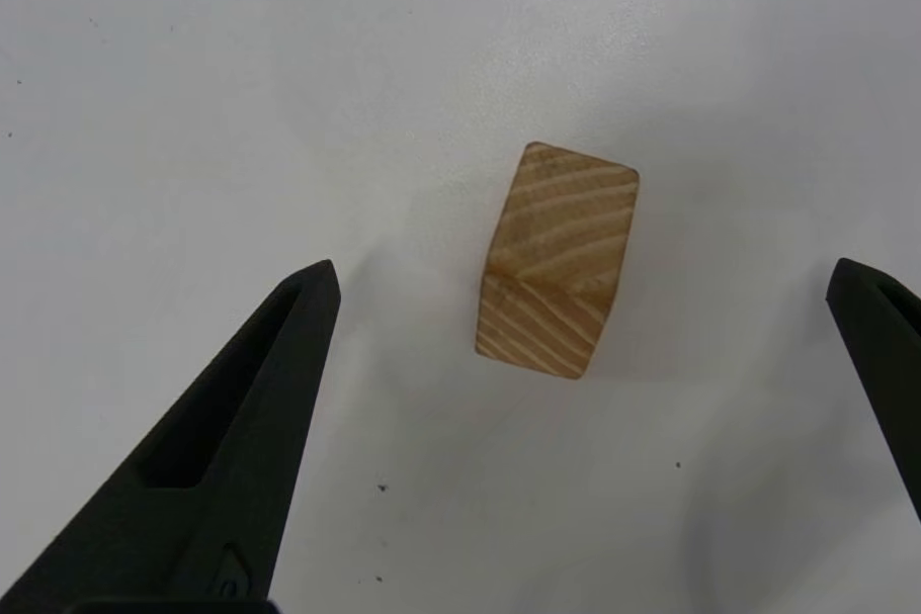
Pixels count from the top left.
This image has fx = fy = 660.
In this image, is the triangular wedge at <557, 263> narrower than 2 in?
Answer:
Yep.
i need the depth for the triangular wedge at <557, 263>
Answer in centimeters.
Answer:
Approx. 12.0 cm.
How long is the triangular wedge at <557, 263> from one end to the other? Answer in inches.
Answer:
Approx. 1.9 in.
